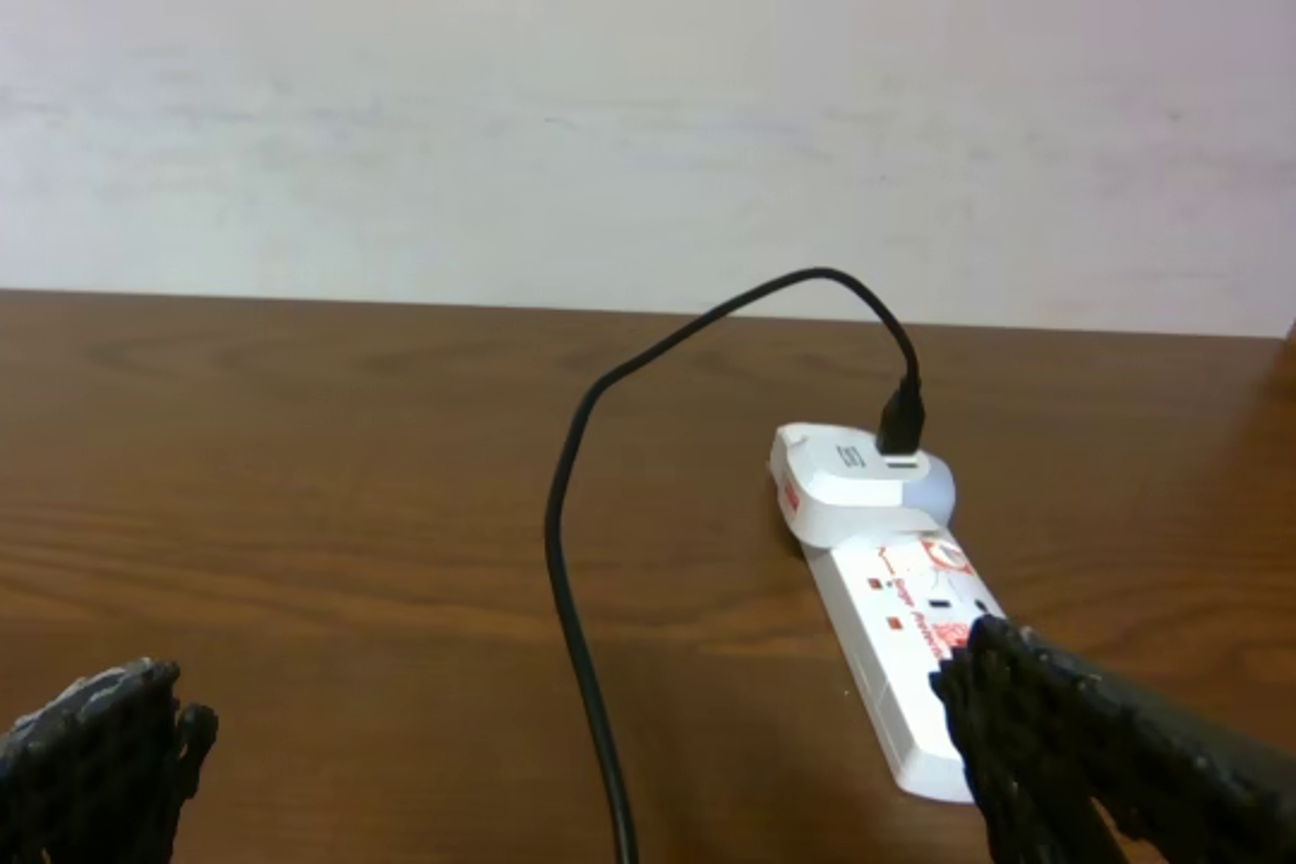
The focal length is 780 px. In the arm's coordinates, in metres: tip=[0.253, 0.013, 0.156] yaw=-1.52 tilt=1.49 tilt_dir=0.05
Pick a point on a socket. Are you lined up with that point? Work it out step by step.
Socket: at (894, 610)
Going straight down, the gripper lands: below the picture
Error right in the picture ≈ 0.145 m
Error up in the picture ≈ 0.166 m
Picture right, in the arm's axes = (cos(yaw), sin(yaw)) = (cos(-1.52), sin(-1.52)) = (0.051, -0.999)
Picture up, in the arm's axes = (-sin(yaw), cos(yaw)) = (0.999, 0.051)
Move = error right · picture right + error up · picture up = 0.145 · (0.051, -0.999) + 0.166 · (0.999, 0.051) = (0.173, -0.136) m
Goal = tip + move = (0.253, 0.013) + (0.173, -0.136) = (0.426, -0.123) m
Length of the move = √(0.173² + (-0.136)²) = 0.220 m
Lined up (within 0.02 m)? 0.220 ≥ 0.02, so no
